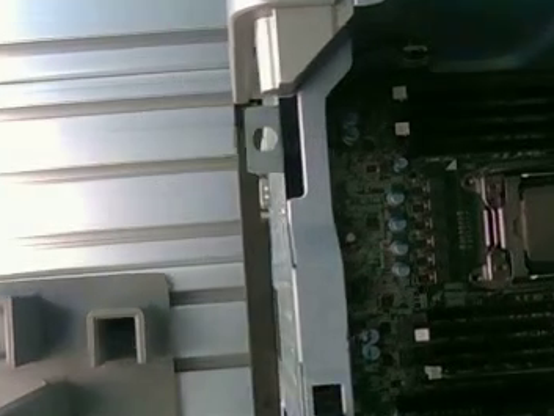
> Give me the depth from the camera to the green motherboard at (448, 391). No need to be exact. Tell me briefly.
The depth is 35 centimetres.
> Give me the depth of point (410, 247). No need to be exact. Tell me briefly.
The depth is 36 centimetres.
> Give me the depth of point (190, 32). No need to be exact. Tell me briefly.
The depth is 39 centimetres.
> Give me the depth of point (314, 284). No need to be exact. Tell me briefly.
The depth is 20 centimetres.
